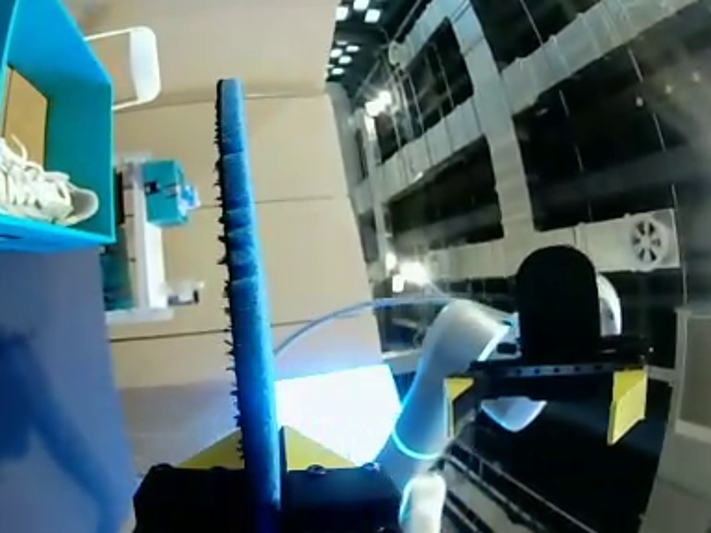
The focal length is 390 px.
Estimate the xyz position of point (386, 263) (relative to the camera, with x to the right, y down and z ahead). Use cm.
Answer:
(53.8, -4.9, 685.2)

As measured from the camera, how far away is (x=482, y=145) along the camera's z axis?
4851 mm

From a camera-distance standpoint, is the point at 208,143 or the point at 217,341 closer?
the point at 217,341

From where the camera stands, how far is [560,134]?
373.2 centimetres

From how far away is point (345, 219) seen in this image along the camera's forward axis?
2.500 metres

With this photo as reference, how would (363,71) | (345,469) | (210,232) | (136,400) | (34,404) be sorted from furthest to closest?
(363,71), (210,232), (136,400), (34,404), (345,469)

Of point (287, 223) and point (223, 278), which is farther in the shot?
point (287, 223)

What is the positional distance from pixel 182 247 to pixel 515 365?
7.184ft

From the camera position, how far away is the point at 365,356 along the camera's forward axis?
2.250m

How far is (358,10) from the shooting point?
5195 millimetres

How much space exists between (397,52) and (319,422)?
237.44 inches

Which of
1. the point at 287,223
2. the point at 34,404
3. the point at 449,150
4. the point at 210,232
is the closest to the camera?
the point at 34,404

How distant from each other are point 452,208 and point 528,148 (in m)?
1.599

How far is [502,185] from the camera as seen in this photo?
4.571 meters

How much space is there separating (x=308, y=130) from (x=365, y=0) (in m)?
3.979

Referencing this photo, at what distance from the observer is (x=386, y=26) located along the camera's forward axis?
5688 mm

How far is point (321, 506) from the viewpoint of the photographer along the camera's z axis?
0.062m

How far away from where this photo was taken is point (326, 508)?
2.46 inches

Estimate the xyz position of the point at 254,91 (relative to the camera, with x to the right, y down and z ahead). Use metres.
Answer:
(-0.690, -1.298, 2.613)

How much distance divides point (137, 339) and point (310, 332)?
3.276ft

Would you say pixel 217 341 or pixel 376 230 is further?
pixel 376 230

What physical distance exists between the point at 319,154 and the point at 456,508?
581.5cm

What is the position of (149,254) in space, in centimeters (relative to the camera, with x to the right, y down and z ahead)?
(-93.5, -6.0, 161.1)
